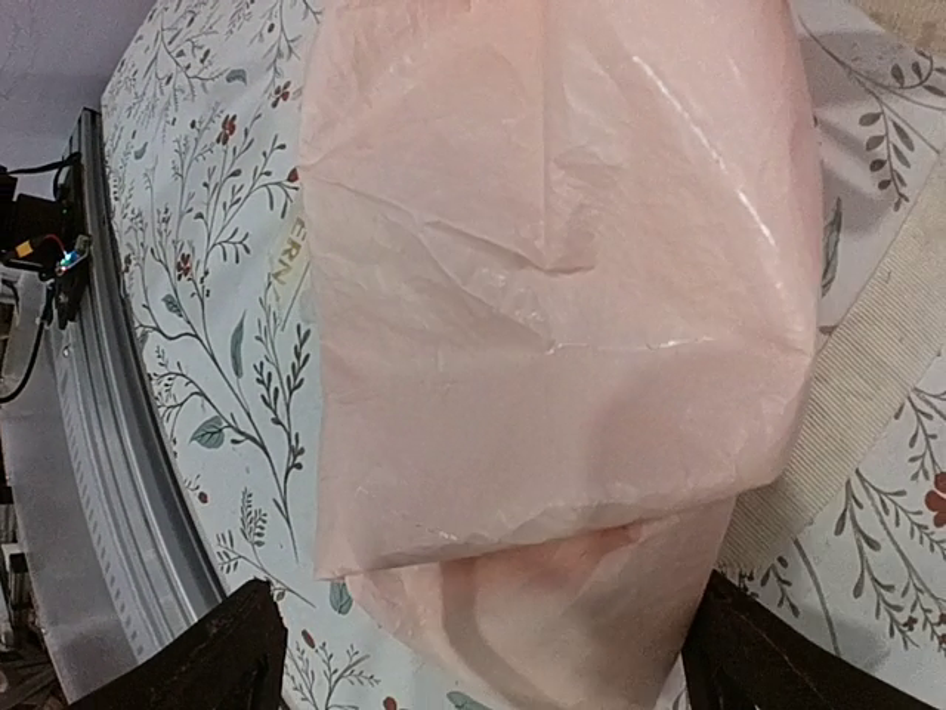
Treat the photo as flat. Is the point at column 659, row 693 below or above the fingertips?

Below.

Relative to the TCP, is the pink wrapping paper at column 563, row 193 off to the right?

Yes.

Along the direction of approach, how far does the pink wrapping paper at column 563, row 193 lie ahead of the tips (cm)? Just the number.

3.0

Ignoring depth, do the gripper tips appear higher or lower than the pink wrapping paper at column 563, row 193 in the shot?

Lower.

